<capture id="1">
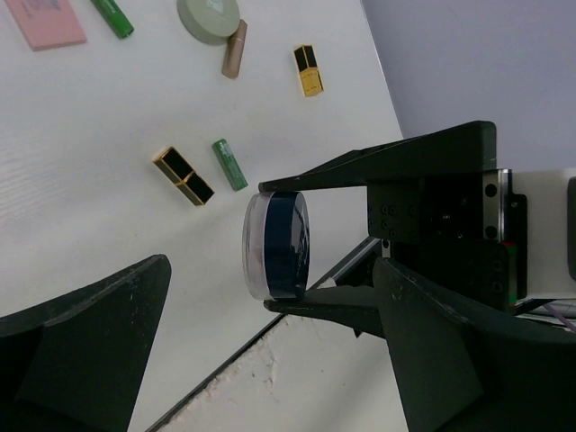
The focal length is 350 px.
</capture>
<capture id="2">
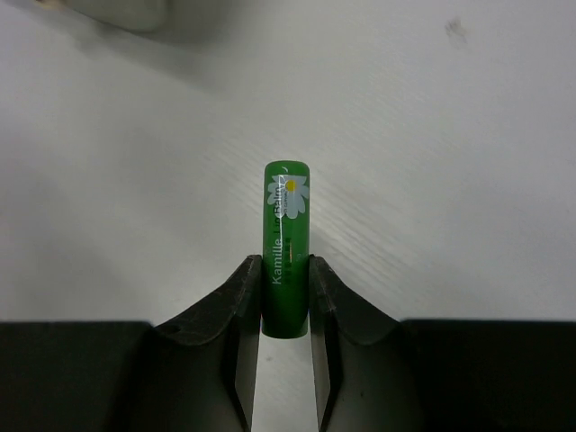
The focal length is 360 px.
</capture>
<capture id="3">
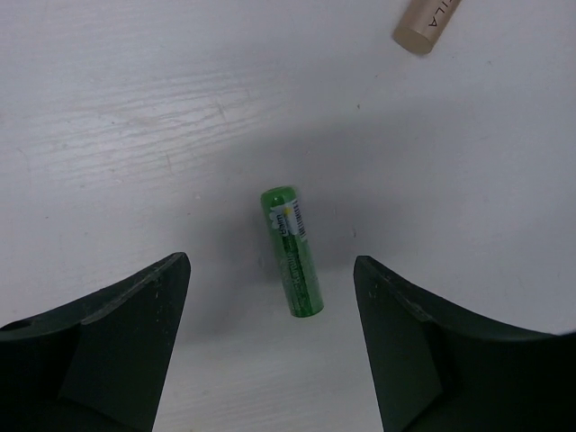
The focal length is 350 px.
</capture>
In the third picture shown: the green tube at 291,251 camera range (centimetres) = 17
